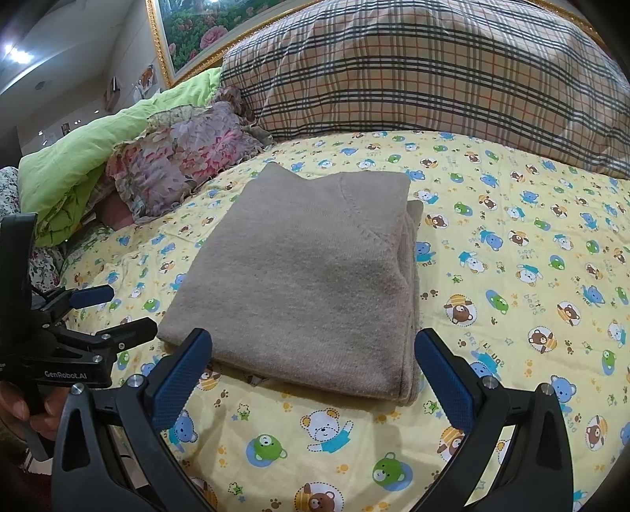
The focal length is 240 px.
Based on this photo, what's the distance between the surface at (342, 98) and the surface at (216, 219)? 39.0 centimetres
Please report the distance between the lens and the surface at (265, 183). 30.1 centimetres
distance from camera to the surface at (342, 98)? 46.6 centimetres
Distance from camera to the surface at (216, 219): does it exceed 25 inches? no
